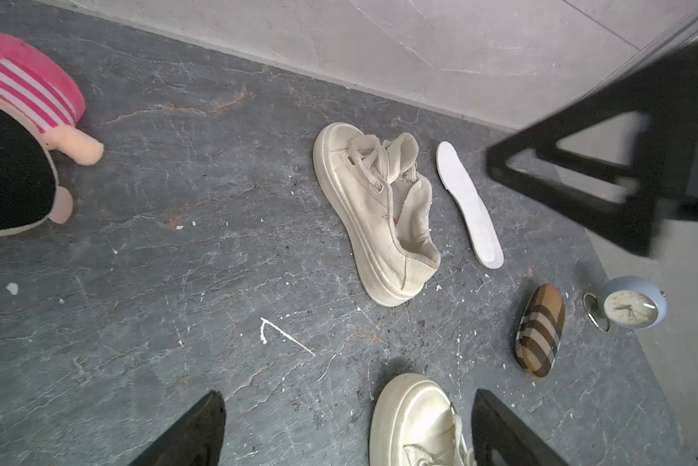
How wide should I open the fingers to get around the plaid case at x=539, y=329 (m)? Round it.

0.06 m

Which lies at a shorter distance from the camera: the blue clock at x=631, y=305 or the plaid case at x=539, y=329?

the plaid case

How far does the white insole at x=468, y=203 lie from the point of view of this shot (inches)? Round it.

21 in

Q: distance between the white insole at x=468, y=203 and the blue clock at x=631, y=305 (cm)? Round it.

34 cm

